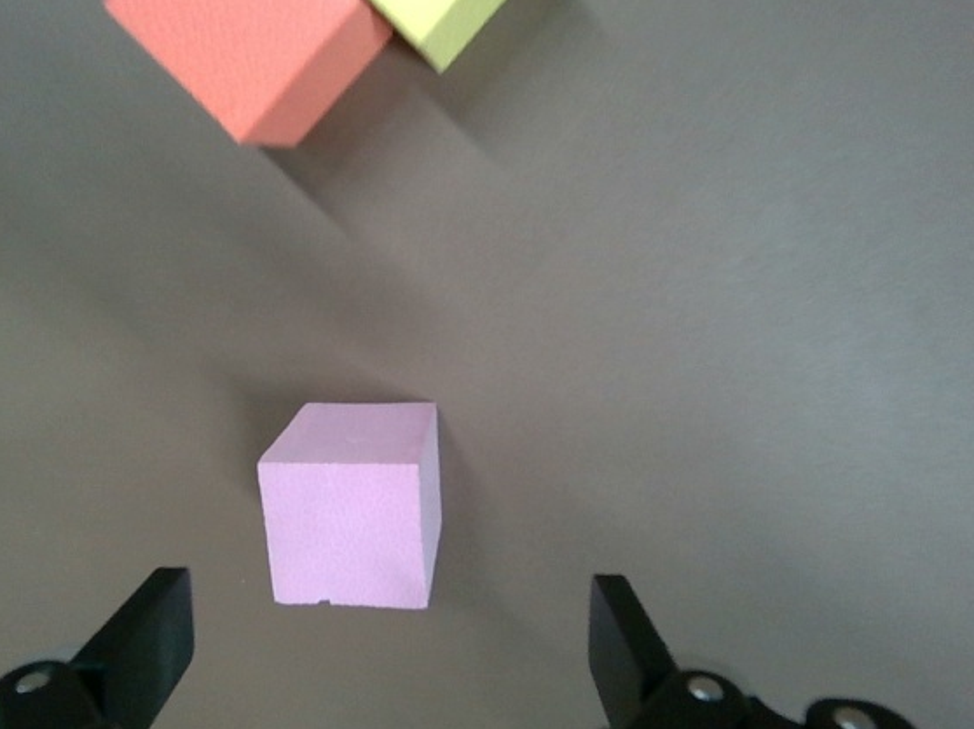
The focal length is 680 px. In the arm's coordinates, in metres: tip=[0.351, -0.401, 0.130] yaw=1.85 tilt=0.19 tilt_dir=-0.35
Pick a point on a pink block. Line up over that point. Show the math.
Pink block: at (349, 480)
Spot straight below the gripper: (436, 455)
Offset right in the image ≈ -0.028 m
Offset up in the image ≈ 0.000 m
Image right, in the arm's axes = (cos(yaw), sin(yaw)) = (cos(1.85), sin(1.85)) = (-0.276, 0.961)
Image up, in the arm's axes = (-sin(yaw), cos(yaw)) = (-0.961, -0.276)
Move = offset right · image right + offset up · image up = -0.028 · (-0.276, 0.961) + 0.000 · (-0.961, -0.276) = (0.008, -0.027) m
New position = tip + move = (0.351, -0.401) + (0.008, -0.027) = (0.359, -0.428) m
Length of the move = √(0.008² + (-0.027)²) = 0.028 m
Already lined up (within 0.02 m)? 0.028 ≥ 0.02, so no
